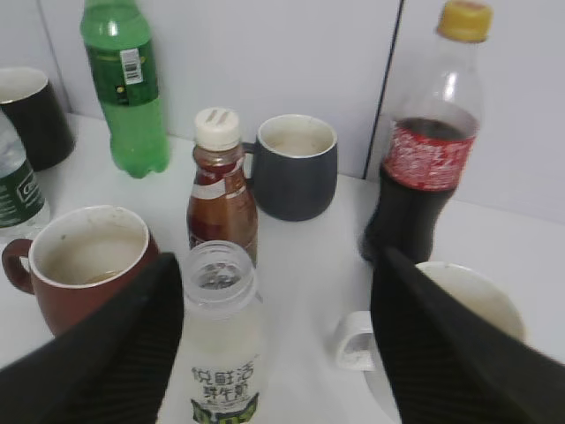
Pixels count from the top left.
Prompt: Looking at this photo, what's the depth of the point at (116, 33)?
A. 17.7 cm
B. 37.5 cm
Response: B. 37.5 cm

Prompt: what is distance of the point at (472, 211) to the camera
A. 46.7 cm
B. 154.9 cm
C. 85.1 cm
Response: A. 46.7 cm

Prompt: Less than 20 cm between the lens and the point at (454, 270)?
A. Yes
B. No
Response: B. No

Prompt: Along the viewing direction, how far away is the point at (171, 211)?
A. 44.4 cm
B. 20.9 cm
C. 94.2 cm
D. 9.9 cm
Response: A. 44.4 cm

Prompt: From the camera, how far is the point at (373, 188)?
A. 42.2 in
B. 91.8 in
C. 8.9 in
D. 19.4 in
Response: D. 19.4 in

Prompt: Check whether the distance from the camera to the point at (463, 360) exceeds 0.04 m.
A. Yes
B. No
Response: A. Yes

